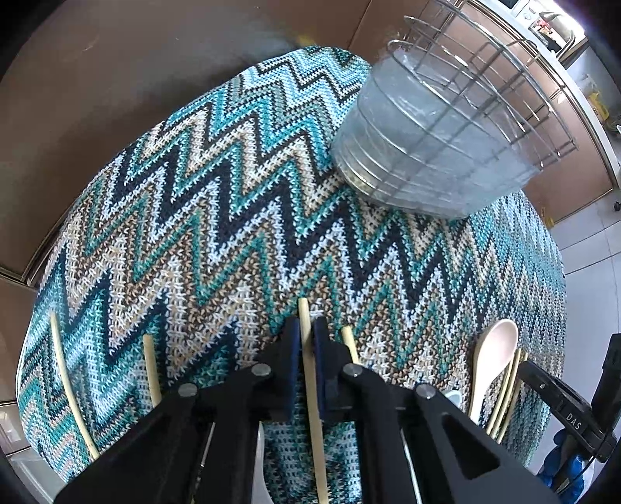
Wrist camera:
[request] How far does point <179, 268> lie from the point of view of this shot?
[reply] 4.5 in or so.
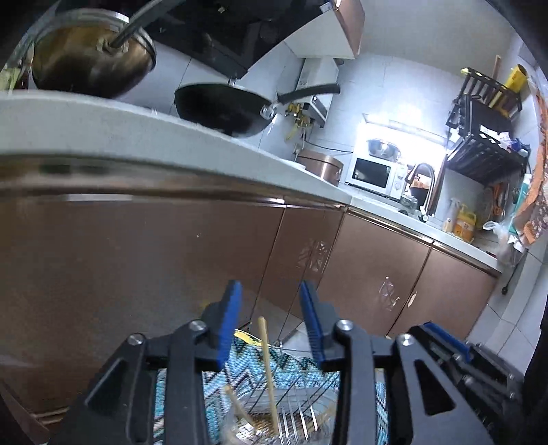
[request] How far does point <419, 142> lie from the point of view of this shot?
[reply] 45.9 in or so.
